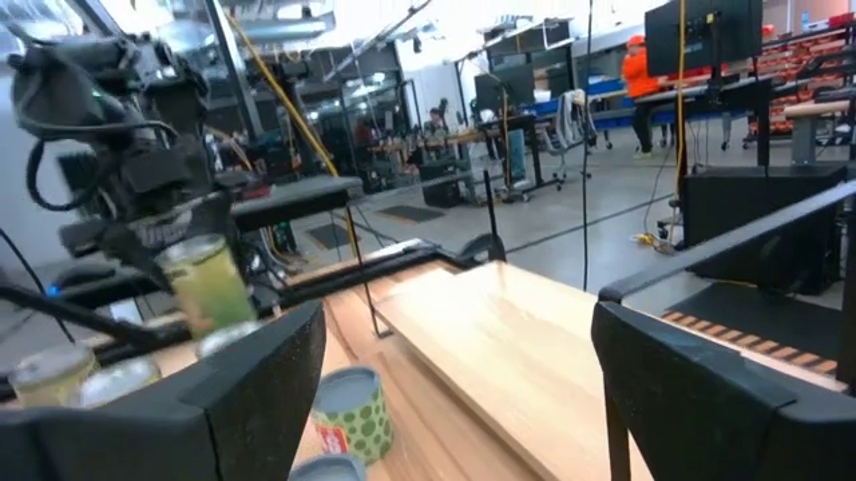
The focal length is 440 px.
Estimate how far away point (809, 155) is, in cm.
200.8
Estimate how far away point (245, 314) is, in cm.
44.9
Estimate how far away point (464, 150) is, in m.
4.682
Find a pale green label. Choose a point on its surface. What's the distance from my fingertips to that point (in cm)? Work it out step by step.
Where the fingertips would meet: at (466, 316), depth ~ 10.9 cm
Pale green label: at (216, 283), depth ~ 42.4 cm
Ahead = object depth - fingertip depth = 42.4 - 10.9 = 31.5 cm
Right of the fingertips ~ -21.5 cm
Down from the fingertips ~ 2.2 cm
Straight-line distance = sqrt(ahead**2 + right**2 + down**2) = sqrt(31.5**2 + (-21.5)**2 + 2.2**2) = 38.2 cm
